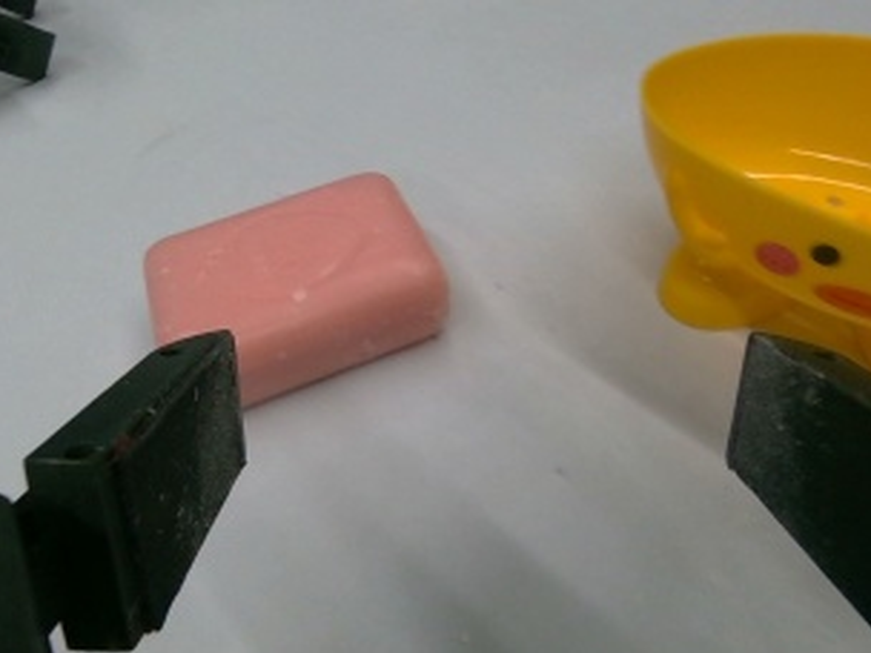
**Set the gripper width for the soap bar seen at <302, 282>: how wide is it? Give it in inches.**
It measures about 3.0 in.

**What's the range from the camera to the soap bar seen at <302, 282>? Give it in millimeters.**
163 mm.

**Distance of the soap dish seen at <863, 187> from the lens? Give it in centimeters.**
I'd say 16.6 cm.

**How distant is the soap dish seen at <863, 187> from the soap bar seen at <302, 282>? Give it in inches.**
Straight line: 6.0 in.

